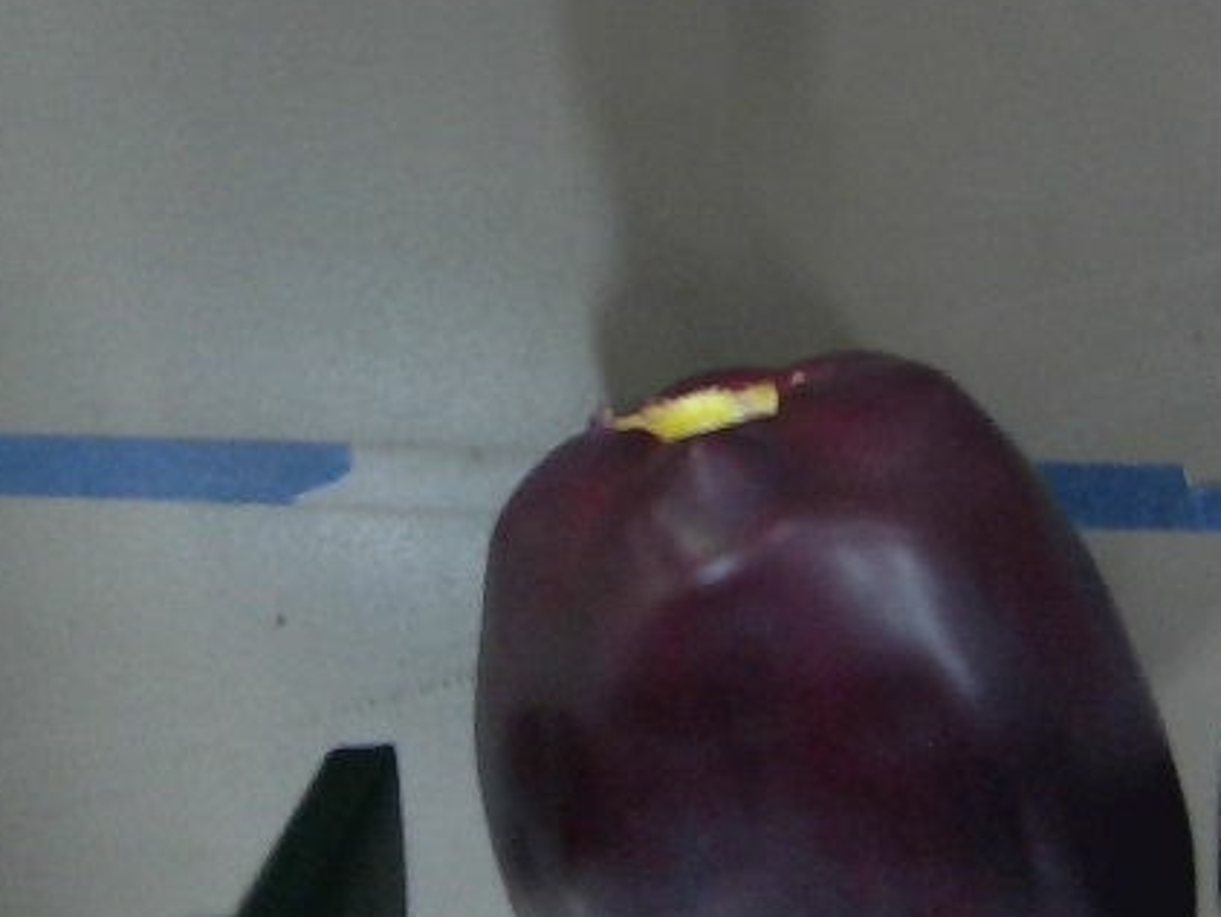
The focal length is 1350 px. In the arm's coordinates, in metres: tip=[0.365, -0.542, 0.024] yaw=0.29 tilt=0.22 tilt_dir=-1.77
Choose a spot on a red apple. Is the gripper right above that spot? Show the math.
Red apple: pixel (823, 724)
Where the gripper would land: (809, 637)
Offset right in the image ≈ 0.003 m
Offset up in the image ≈ 0.030 m (measured parallel to the ground, though from here the point appears below the landing spot)
Image right, in the arm's axes = (cos(yaw), sin(yaw)) = (cos(0.29), sin(0.29)) = (0.958, 0.286)
Image up, in the arm's axes = (-sin(yaw), cos(yaw)) = (-0.286, 0.958)
Move = offset right × image right + offset up × image up = 0.003 × (0.958, 0.286) + 0.030 × (-0.286, 0.958) = (-0.006, 0.030) m
Target = tip + move = (0.365, -0.542) + (-0.006, 0.030) = (0.359, -0.512) m
Distance to move = √((-0.006)² + 0.030²) = 0.031 m
Lined up (within 0.02 m)? 0.031 ≥ 0.02, so no
